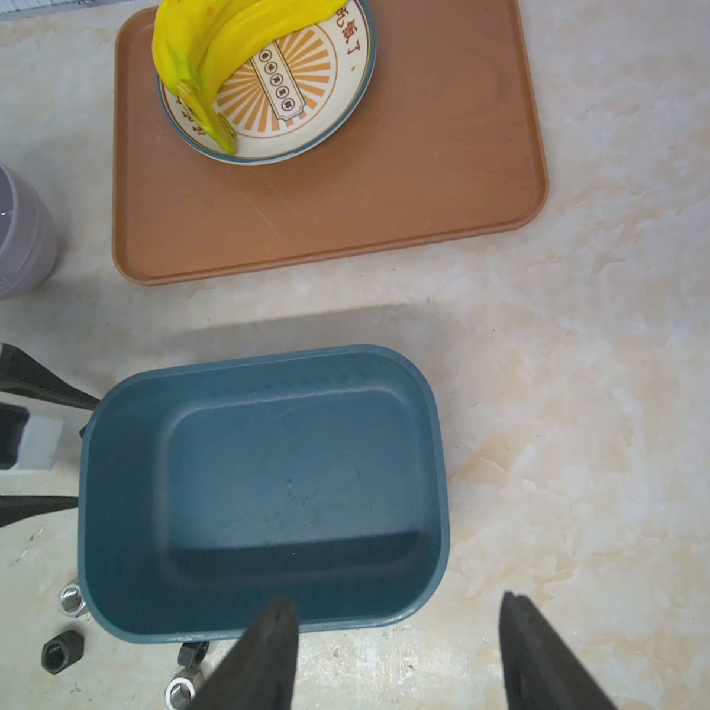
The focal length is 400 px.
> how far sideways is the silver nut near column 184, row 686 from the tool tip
0.167 metres left, roughly.
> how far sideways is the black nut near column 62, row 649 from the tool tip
0.269 metres left, roughly.
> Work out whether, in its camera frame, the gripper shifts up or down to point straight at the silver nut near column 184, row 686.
Camera frame says down.
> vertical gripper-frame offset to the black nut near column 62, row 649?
0.230 metres down in the tool frame.
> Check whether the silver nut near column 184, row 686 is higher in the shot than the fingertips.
No.
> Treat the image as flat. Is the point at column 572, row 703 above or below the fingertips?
In the image, the point at column 572, row 703 is below the fingertips.
